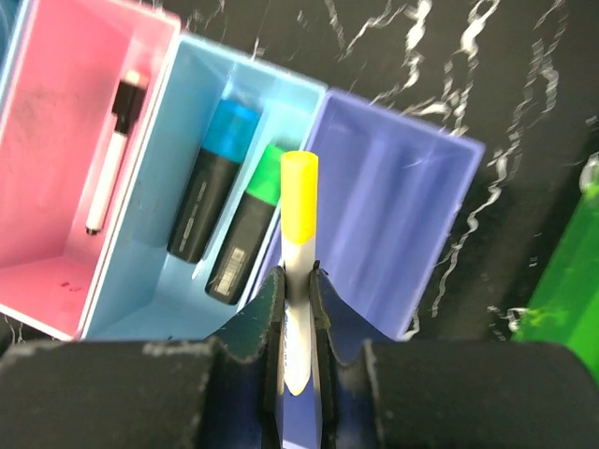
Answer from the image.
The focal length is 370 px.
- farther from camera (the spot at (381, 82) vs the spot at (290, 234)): the spot at (381, 82)
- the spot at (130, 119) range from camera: 23.7 centimeters
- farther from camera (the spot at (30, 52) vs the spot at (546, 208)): the spot at (546, 208)
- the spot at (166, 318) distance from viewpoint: 24.2 centimeters
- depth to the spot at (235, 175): 23.4 centimeters
